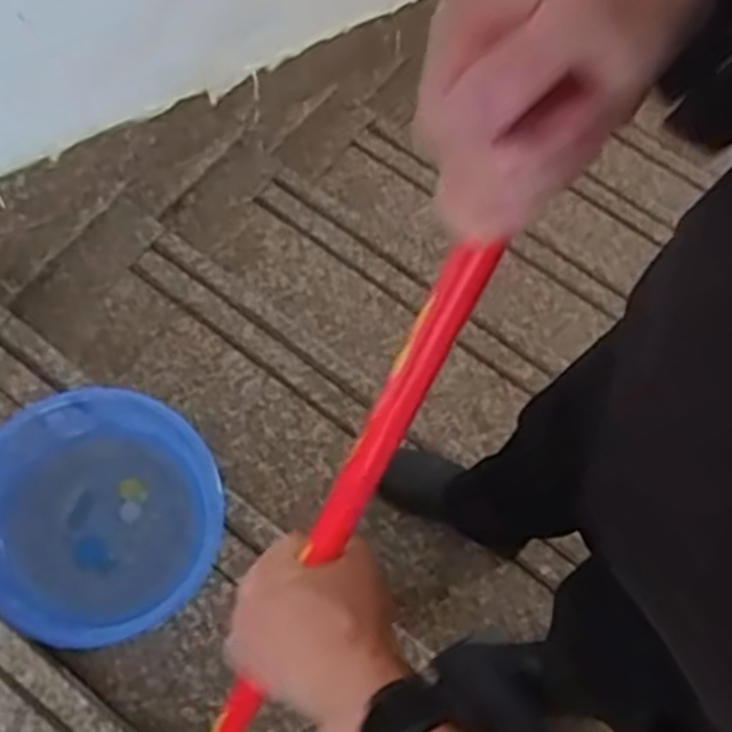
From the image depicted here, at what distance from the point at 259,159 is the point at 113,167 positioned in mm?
388

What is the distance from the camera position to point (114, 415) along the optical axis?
120.8cm

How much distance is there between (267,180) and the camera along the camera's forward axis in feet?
5.74

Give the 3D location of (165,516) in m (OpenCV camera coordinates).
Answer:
(-0.266, 0.199, 1.189)

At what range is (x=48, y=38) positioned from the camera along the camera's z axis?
118.3 centimetres

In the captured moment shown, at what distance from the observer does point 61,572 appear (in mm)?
1100

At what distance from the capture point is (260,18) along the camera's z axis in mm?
1645

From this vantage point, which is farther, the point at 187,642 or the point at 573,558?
the point at 573,558

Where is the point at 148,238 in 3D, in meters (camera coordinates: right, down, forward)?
(-0.356, -0.208, 1.502)

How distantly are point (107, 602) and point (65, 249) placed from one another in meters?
0.65

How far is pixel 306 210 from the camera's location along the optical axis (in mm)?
1719

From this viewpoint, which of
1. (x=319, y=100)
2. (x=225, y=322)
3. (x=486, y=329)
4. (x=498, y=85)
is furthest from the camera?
(x=319, y=100)

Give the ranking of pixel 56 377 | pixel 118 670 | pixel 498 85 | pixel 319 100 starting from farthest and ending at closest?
pixel 319 100, pixel 56 377, pixel 118 670, pixel 498 85

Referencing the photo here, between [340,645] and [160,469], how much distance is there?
787 mm

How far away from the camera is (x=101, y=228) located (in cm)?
158.4

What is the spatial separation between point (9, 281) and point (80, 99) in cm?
31.3

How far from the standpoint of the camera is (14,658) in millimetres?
1000

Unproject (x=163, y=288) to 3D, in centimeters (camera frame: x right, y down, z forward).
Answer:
(-32.8, -12.4, 148.3)

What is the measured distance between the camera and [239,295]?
151.6 cm

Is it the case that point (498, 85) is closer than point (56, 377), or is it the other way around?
point (498, 85)

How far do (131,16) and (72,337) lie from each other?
1.571ft

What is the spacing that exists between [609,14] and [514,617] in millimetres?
1090

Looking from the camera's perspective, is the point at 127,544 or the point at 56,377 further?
the point at 56,377
